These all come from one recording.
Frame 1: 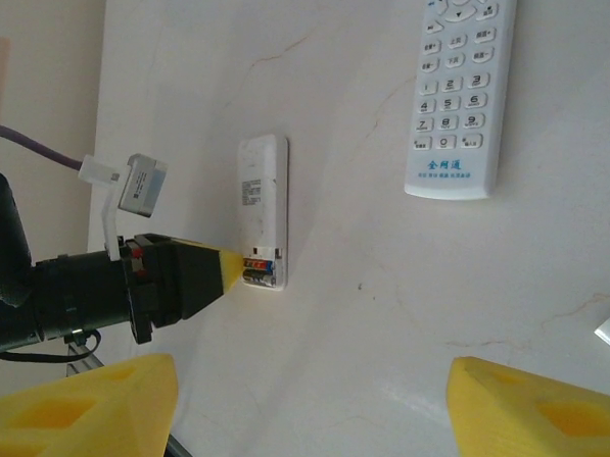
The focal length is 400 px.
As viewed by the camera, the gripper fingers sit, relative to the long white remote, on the left.
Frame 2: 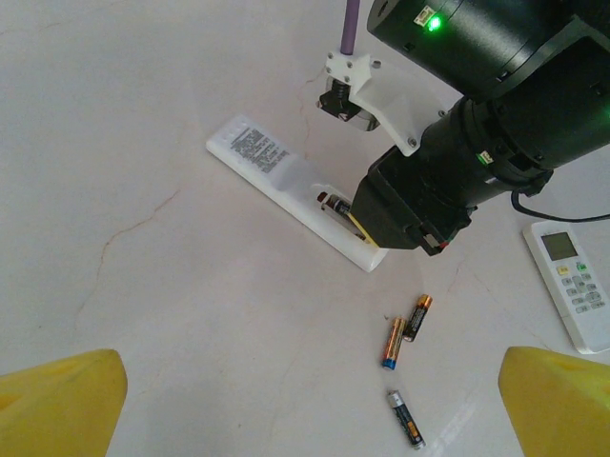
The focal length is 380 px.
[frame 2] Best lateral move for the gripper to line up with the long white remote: right.
